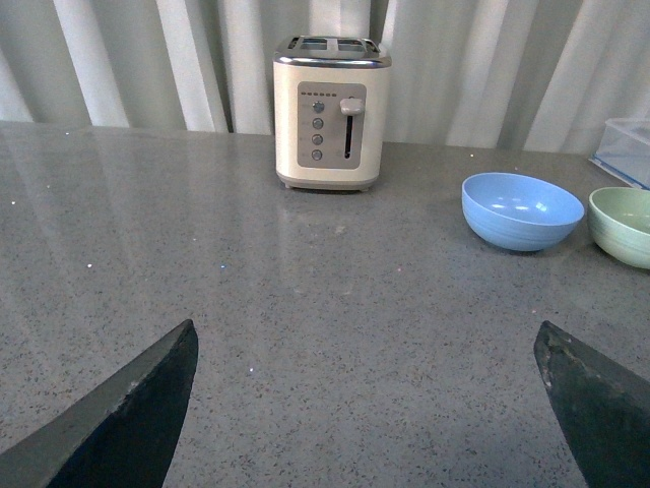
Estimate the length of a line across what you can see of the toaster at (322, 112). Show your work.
Physical size ~ 14.3 cm
Edges: (274, 111), (385, 115)
Size in the image = sqrt((385 - 274)**2 + (115 - 111)**2) = 111 px
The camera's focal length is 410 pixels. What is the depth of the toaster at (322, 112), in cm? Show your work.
Distance from the camera = focal length * physical size / size in the image = 410 * 14.3 / 111 = 52.8 cm
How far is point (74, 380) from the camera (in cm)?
29.6
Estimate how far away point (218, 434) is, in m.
0.264
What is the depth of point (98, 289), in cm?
38.7
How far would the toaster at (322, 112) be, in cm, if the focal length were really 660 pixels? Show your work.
Distance from the camera = focal length * physical size / size in the image = 660 * 14.3 / 111 = 85.0 cm
